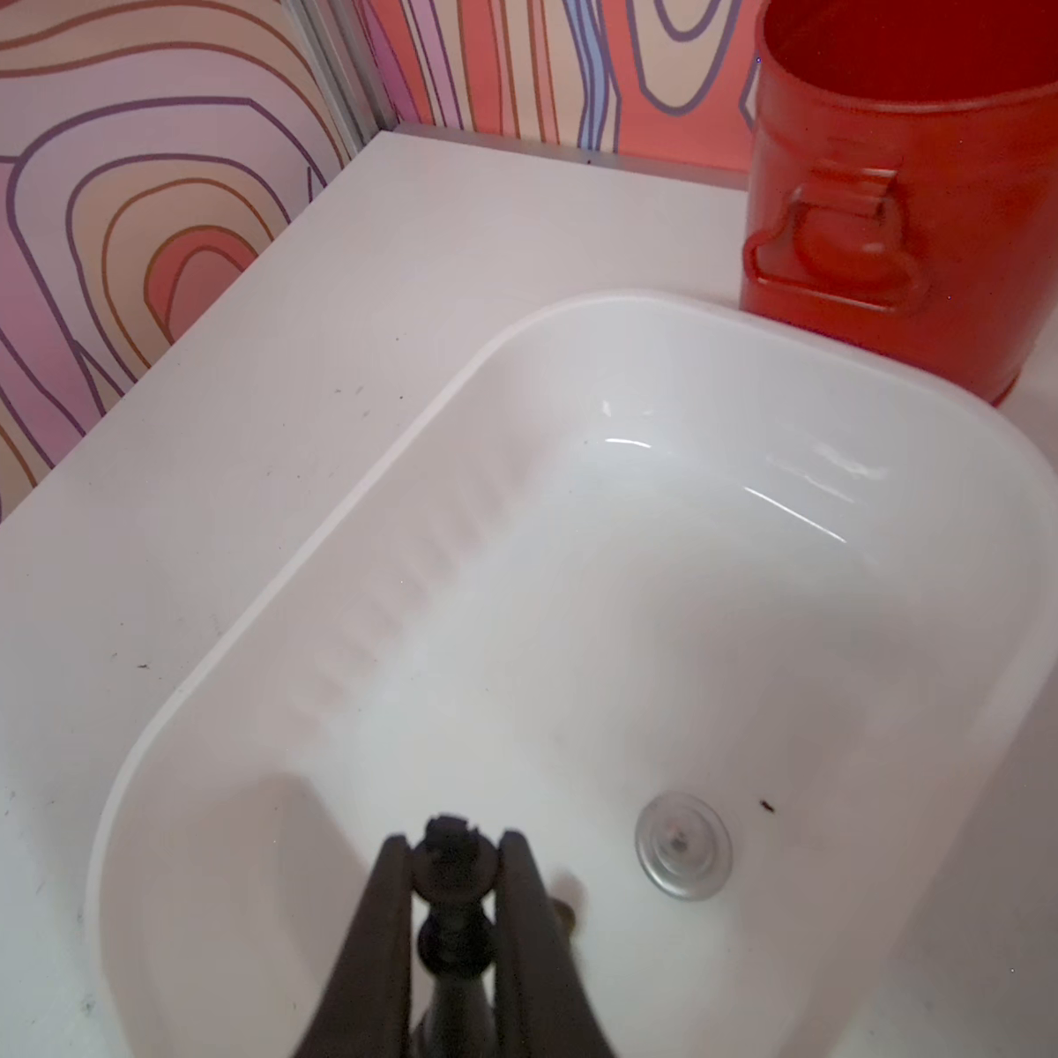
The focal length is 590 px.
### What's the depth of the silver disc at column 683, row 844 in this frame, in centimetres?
Around 17.4 cm

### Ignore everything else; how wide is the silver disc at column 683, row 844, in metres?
Around 0.027 m

